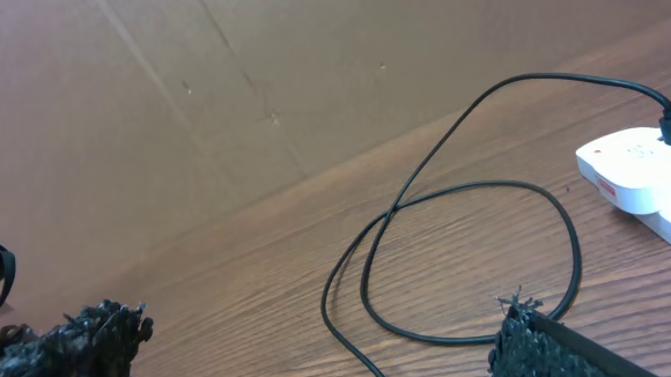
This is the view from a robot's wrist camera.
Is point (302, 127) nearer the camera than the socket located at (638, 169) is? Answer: nope
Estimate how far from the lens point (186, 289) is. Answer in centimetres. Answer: 54.6 centimetres or so.
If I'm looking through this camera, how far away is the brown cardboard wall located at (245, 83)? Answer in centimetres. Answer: Maybe 59.6 centimetres.
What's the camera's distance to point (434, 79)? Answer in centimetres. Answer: Point (434, 79) sits about 57.9 centimetres away.
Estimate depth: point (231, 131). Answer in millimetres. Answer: Somewhere near 637 millimetres.
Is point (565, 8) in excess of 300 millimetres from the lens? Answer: yep
